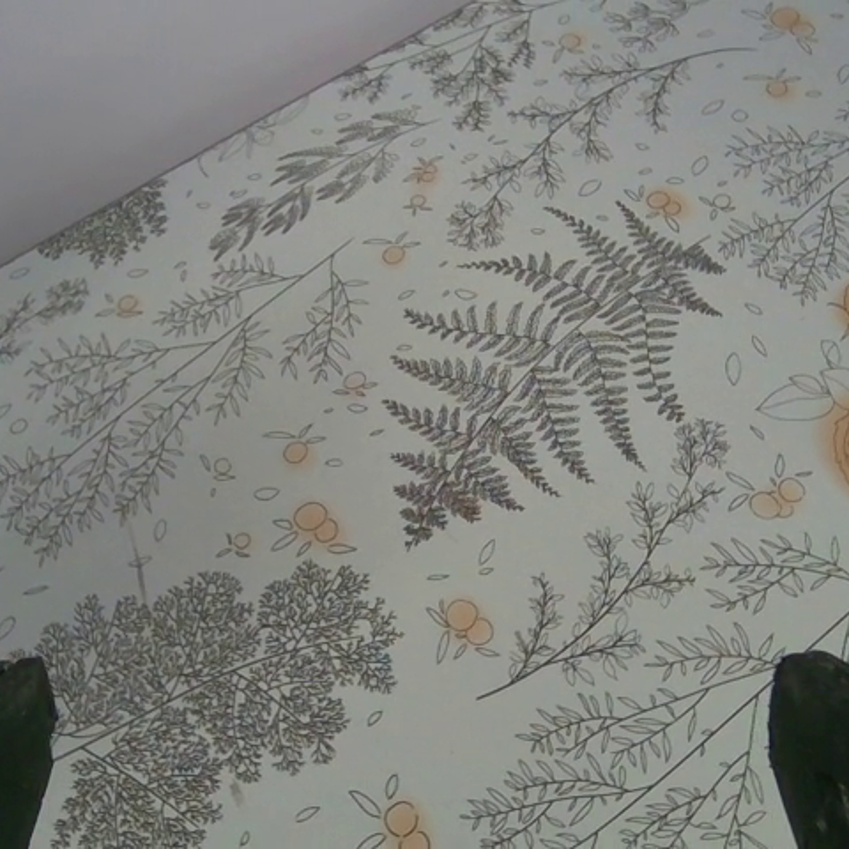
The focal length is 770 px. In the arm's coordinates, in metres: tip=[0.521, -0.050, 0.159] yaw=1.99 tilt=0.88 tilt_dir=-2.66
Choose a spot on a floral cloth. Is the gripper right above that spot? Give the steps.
Floral cloth: at (579, 384)
Going straight down, the gripper lands at: (448, 748)
Error right in the image ≈ 0.051 m
Error up in the image ≈ 0.119 m
Image right, in the arm's axes = (cos(yaw), sin(yaw)) = (cos(1.99), sin(1.99)) = (-0.407, 0.913)
Image up, in the arm's axes = (-sin(yaw), cos(yaw)) = (-0.913, -0.407)
Move = error right · image right + error up · image up = 0.051 · (-0.407, 0.913) + 0.119 · (-0.913, -0.407) = (-0.129, -0.002) m
Goal = tip + move = (0.521, -0.050) + (-0.129, -0.002) = (0.392, -0.052) m
Length of the move = √((-0.129)² + (-0.002)²) = 0.129 m
Lined up (within 0.02 m)? 0.129 ≥ 0.02, so no
